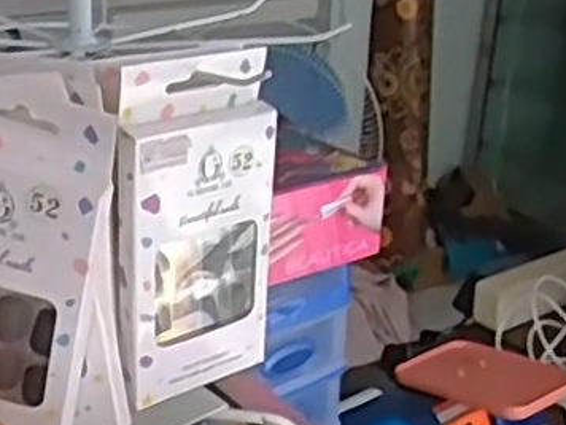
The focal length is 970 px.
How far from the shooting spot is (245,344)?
426 mm

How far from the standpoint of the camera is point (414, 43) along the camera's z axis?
2.56 meters

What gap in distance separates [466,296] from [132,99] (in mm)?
875

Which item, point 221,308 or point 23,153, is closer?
point 23,153

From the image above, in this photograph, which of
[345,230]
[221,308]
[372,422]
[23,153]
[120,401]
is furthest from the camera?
[372,422]

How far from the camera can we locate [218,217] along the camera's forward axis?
391 millimetres

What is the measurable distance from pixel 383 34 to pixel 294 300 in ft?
6.32

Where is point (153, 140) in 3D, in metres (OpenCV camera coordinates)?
(-0.048, -0.026, 0.356)

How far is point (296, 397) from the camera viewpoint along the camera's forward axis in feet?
2.31

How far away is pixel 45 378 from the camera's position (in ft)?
1.14

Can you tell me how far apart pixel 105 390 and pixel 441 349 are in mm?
674

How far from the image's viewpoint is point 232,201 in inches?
15.40

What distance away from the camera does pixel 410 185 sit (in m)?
2.60

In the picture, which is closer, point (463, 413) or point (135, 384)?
point (135, 384)

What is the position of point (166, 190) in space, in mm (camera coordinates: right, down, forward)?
(-45, -9, 368)

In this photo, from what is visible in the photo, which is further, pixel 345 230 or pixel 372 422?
pixel 372 422

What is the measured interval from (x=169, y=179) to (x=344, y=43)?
6.792 ft

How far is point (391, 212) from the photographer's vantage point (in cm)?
263.4

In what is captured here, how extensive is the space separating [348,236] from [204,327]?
27.8 centimetres

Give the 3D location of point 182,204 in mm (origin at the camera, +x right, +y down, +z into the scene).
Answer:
(-39, -3, 375)

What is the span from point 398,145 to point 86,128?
231.5 cm

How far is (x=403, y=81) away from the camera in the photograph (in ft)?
8.43

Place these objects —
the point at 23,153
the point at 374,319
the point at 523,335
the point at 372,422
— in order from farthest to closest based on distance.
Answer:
1. the point at 374,319
2. the point at 523,335
3. the point at 372,422
4. the point at 23,153
